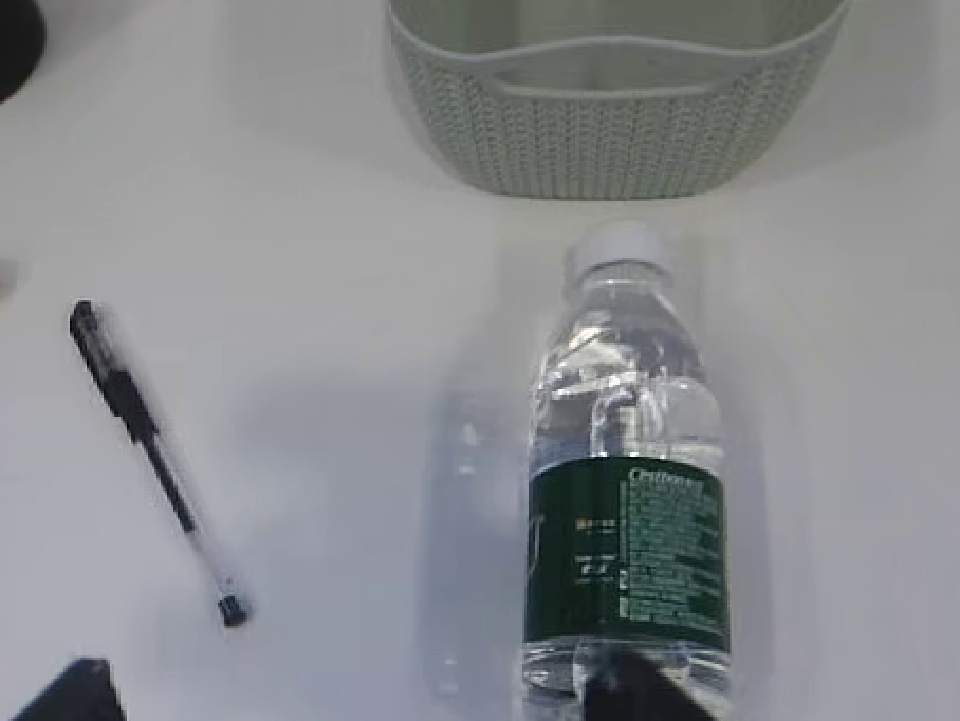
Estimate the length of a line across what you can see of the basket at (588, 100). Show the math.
Physical size: about 12.8 cm
Edges: (415, 99), (802, 99)
Size in pixels = 802 - 415 = 387 px
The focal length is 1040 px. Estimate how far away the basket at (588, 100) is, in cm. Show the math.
Depth = focal length * physical size / size in pixels = 1040 * 12.8 / 387 = 34.4 cm
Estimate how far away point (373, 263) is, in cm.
41.5
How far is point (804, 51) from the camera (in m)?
0.316
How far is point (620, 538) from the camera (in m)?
0.300
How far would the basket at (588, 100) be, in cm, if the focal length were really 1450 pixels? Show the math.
Depth = focal length * physical size / size in pixels = 1450 * 12.8 / 387 = 48.0 cm
